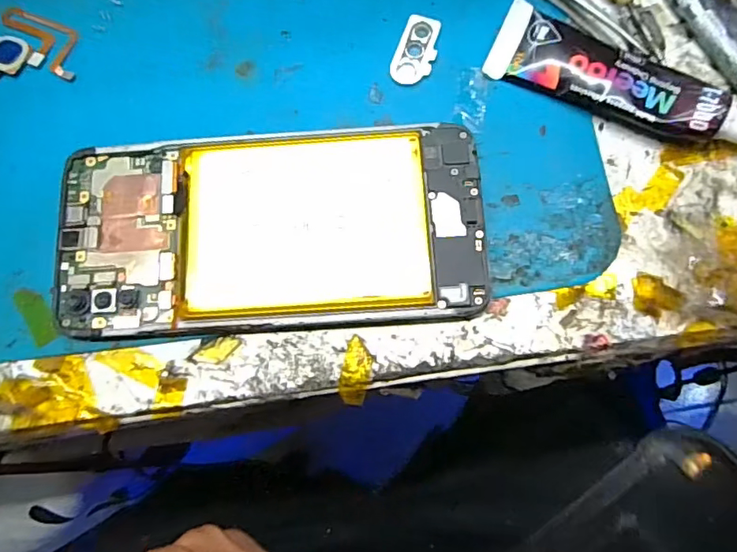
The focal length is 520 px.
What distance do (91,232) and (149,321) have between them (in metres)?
0.040

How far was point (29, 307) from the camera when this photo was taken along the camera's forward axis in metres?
0.190

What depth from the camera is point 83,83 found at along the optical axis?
210mm

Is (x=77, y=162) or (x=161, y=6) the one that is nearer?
(x=77, y=162)

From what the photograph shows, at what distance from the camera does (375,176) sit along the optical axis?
0.623 feet

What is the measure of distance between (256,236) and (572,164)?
4.78 inches

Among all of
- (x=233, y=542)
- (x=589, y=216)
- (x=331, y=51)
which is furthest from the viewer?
(x=331, y=51)

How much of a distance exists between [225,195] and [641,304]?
0.507 ft

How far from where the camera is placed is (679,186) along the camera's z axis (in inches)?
7.66

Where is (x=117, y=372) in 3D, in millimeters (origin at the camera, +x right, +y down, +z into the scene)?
(-90, 35, 186)

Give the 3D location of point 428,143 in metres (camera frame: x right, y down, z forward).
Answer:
(0.022, -0.049, 0.192)

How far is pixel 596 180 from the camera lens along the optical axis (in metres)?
0.195

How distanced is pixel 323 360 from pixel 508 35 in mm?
143

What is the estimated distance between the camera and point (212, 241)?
0.603 ft

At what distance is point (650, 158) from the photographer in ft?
0.648

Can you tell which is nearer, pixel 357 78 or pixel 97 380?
pixel 97 380

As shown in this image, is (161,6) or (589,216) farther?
(161,6)

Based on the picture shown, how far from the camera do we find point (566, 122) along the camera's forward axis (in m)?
0.200

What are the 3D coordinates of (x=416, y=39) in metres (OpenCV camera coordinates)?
(0.019, -0.095, 0.208)

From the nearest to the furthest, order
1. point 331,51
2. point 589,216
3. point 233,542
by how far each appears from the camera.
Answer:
point 233,542
point 589,216
point 331,51

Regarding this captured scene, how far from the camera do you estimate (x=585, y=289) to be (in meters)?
0.186

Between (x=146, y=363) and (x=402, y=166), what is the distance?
0.384ft

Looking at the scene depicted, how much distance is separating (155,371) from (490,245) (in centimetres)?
13.0
